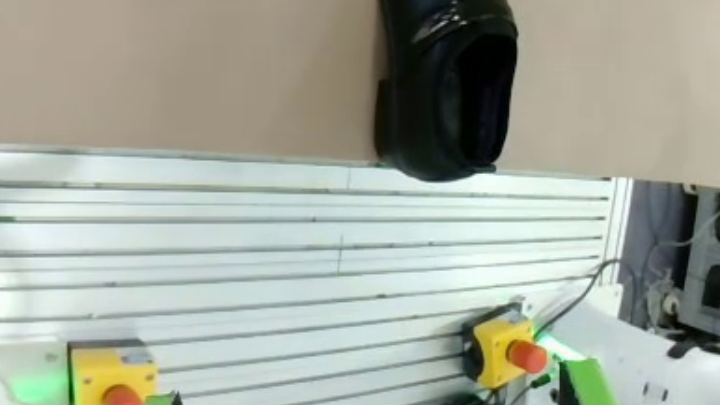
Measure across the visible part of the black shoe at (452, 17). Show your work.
Real size: about 9.8 cm
Edge pixels: (385, 16), (512, 19)
Size in the image = sqrt((512 - 385)^2 + (19 - 16)^2) = 127 px
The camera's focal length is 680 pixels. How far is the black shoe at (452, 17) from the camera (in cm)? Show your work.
Depth = focal length * real size / size in the image = 680 * 9.8 / 127 = 52.5 cm
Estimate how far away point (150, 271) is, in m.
0.609
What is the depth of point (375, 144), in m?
0.557
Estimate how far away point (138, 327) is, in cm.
61.2
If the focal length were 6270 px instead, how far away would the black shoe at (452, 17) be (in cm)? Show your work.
Depth = focal length * real size / size in the image = 6270 * 9.8 / 127 = 483.8 cm
